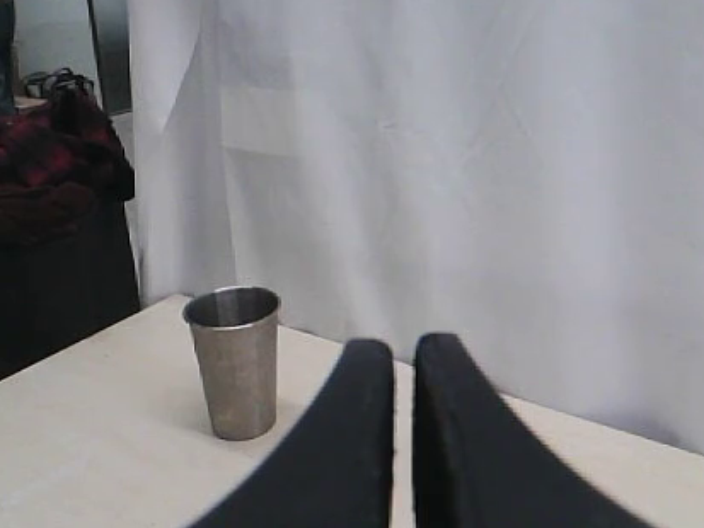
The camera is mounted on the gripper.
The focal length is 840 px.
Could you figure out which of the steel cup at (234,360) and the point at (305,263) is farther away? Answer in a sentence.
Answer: The point at (305,263) is the more distant one.
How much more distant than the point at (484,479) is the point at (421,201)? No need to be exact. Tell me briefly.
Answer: Close to 77 cm.
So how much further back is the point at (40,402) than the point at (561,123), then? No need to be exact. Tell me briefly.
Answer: By about 16 cm.
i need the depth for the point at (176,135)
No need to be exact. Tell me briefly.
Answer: 107 cm from the camera.
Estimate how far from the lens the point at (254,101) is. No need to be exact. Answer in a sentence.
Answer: It's 96 cm away.
